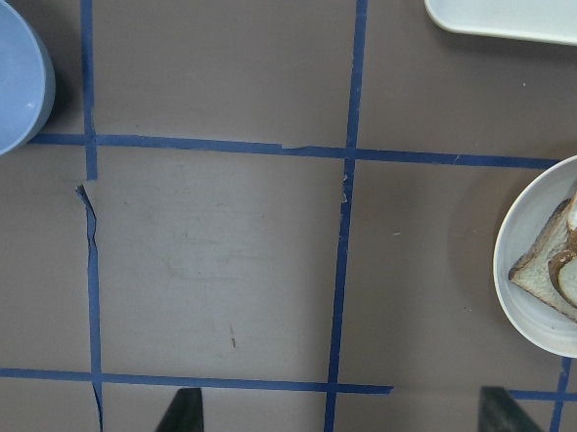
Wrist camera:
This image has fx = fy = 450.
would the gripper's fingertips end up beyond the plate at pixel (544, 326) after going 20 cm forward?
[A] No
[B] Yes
A
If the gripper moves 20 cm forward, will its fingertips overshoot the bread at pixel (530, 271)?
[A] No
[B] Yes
A
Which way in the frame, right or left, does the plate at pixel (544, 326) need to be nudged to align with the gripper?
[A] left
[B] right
A
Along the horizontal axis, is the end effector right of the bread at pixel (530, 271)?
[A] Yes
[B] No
B
